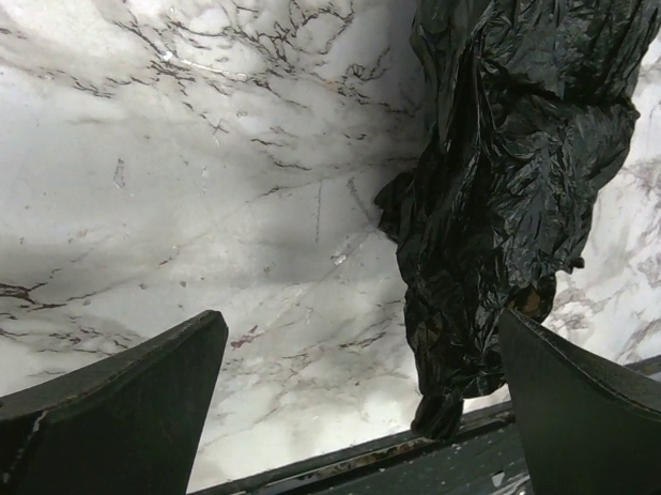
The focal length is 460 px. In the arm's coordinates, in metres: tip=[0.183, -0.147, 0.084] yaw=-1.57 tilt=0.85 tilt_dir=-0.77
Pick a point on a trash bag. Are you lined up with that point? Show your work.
Trash bag: at (531, 61)
Where the gripper would land if it went straight down: (260, 264)
Error right in the image ≈ 0.086 m
Error up in the image ≈ 0.084 m
Image right, in the arm's axes = (cos(yaw), sin(yaw)) = (cos(-1.57), sin(-1.57)) = (0.001, -1.000)
Image up, in the arm's axes = (-sin(yaw), cos(yaw)) = (1.000, 0.001)
Move = error right × image right + error up × image up = 0.086 × (0.001, -1.000) + 0.084 × (1.000, 0.001) = (0.084, -0.086) m
New position = tip + move = (0.183, -0.147) + (0.084, -0.086) = (0.267, -0.233) m
Distance to move = √(0.084² + (-0.086)²) = 0.120 m
Lined up (within 0.02 m)? 0.120 ≥ 0.02, so no
